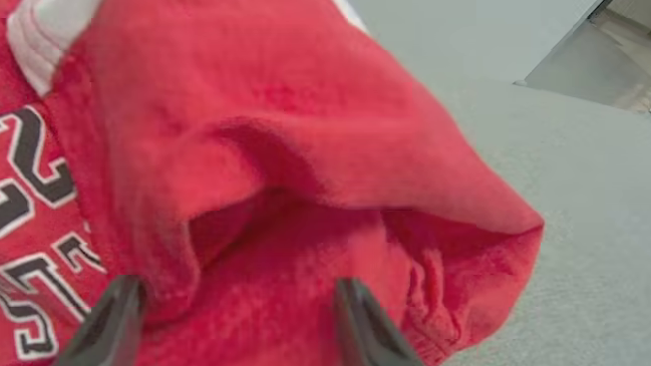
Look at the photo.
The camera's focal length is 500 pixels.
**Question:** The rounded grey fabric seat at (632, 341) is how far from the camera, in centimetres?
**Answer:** 31.1 cm

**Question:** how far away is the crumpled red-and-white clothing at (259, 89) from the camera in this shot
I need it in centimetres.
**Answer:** 9.8 cm

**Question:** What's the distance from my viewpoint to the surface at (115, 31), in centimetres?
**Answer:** 9.8 cm

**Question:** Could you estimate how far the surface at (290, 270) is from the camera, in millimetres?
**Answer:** 104 mm

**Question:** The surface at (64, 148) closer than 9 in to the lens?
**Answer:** Yep

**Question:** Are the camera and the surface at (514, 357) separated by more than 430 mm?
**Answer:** Nope

